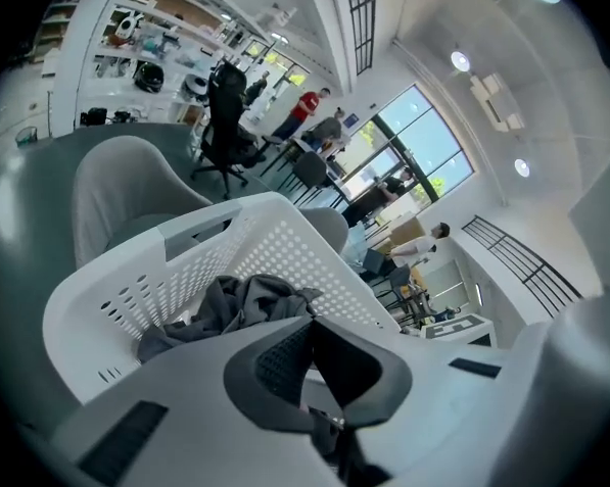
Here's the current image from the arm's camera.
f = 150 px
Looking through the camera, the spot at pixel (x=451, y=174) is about 351.1 centimeters away.
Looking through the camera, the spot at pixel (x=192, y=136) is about 161.7 centimeters away.
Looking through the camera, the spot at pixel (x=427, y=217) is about 412.1 centimeters away.
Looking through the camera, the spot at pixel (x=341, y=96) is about 343.2 centimeters away.
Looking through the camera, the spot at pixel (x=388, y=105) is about 328.2 centimeters away.
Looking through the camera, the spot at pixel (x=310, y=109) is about 272.2 centimeters away.
